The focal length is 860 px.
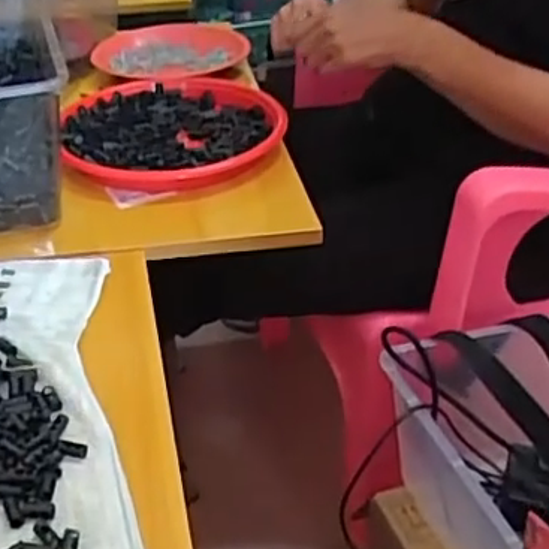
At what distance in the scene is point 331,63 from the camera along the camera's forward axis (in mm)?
895

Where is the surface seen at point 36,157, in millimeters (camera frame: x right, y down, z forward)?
(-205, -100, 718)

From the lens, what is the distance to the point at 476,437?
2.788ft

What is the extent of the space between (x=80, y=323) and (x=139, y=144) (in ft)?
0.877

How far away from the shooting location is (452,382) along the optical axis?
0.884 meters

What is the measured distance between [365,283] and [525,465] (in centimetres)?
26.7

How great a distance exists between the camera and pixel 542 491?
0.775 metres

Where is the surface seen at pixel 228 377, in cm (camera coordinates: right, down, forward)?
(-7.5, 16.0, 134.6)

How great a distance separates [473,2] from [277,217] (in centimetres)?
33.2

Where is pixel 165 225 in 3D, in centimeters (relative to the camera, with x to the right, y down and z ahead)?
(-10.4, -4.7, 80.6)

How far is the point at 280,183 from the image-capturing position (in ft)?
2.744

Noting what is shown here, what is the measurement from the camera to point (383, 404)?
3.245 feet

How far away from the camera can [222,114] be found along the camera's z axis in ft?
3.049

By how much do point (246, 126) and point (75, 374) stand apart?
40.8cm

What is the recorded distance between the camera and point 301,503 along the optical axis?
4.035 ft

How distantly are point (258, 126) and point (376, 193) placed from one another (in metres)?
0.159

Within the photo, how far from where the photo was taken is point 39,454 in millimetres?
516

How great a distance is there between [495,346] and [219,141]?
1.093ft
